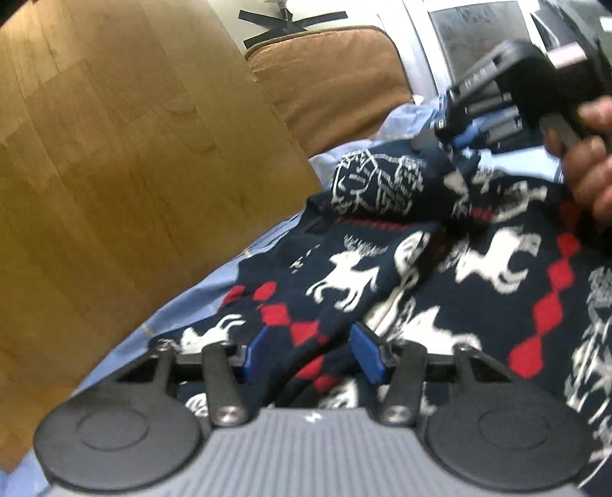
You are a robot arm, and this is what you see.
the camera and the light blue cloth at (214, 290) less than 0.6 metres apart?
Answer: yes
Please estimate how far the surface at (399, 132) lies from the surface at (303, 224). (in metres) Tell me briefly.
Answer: Around 0.207 metres, point to point.
